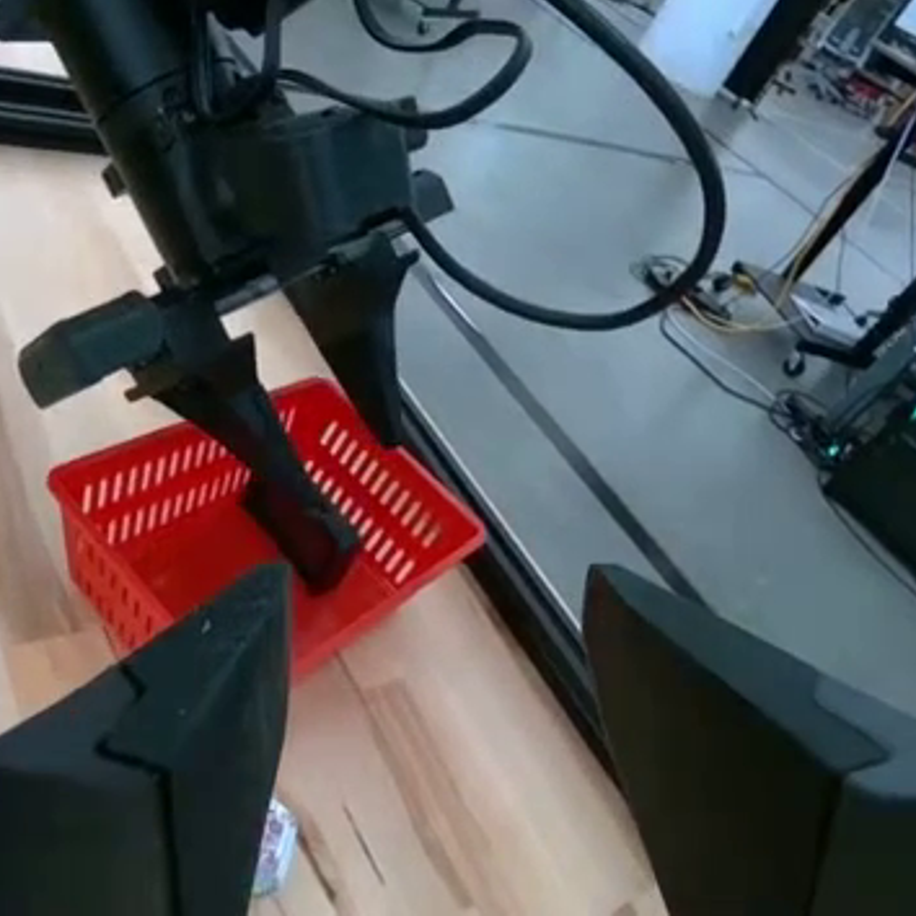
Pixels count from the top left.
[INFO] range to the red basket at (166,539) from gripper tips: 28.3 centimetres
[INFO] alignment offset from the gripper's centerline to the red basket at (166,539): left: 9.7 centimetres / down: 11.2 centimetres
